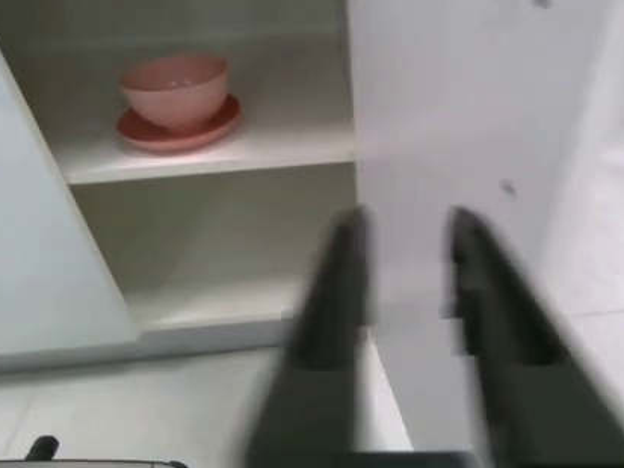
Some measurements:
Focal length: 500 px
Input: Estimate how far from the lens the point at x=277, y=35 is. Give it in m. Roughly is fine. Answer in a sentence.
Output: In camera coordinates, the point at x=277, y=35 has a depth of 0.97 m.
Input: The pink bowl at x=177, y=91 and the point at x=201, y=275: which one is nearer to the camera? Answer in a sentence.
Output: When the pink bowl at x=177, y=91 and the point at x=201, y=275 are compared by distance to the camera, the closer is the pink bowl at x=177, y=91.
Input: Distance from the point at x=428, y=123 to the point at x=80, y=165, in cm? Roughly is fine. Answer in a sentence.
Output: The point at x=428, y=123 lies at a distance from the point at x=80, y=165 of about 50 cm.
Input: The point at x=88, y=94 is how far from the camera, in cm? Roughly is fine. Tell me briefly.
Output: The point at x=88, y=94 is at a depth of 84 cm.
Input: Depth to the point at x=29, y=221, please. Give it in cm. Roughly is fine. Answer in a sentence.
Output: The point at x=29, y=221 appears at a camera distance of 69 cm.
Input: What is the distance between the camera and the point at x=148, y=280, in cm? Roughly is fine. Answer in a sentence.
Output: The z-distance from the camera to the point at x=148, y=280 is 91 cm.
